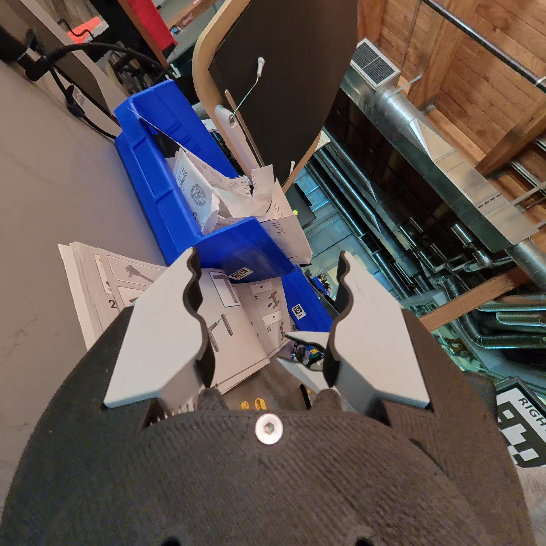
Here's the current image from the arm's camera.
Q: Where along the depth axis is the point at 501,263, counting from the camera? Answer in a sentence.
A: The camera is 2666 mm from the point at 501,263.
Q: By how much does the camera's distance to the point at 122,82 exceed its distance to the point at 139,7? Answer in a sentence.
A: The point at 122,82 is 2120 mm farther back.
Q: Please determine how far apart the point at 33,507 and the point at 359,4 are. Answer in a sentence.
A: The distance is about 4513 mm.
Q: What distance is there between the point at 122,82 and the point at 501,263? Answer in a sentence.
A: It comes to 5483 mm.
Q: Depth of the point at 33,507 from the viewer? Answer in a sentence.
A: It's roughly 43 mm from the lens.
Q: What is the Euclidean distance between the point at 139,7 and the point at 313,372? Tell me briefly.
A: 1815 mm
